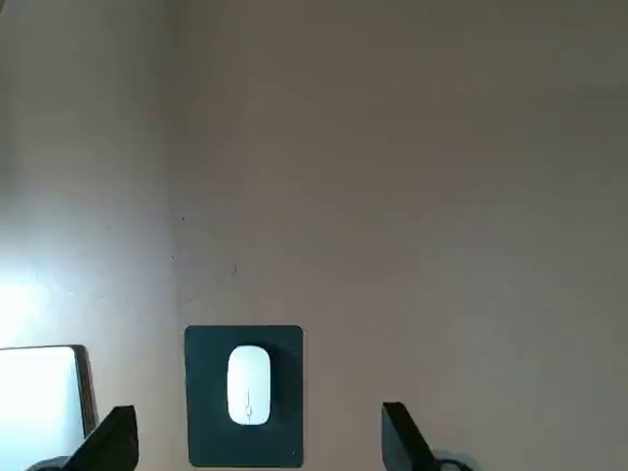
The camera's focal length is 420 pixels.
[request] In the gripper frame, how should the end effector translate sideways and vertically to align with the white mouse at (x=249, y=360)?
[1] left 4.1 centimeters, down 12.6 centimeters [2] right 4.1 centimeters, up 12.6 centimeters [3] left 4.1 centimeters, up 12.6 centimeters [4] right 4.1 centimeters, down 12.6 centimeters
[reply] 1
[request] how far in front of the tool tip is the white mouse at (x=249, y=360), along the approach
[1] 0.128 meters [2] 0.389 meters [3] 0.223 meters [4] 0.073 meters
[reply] 2
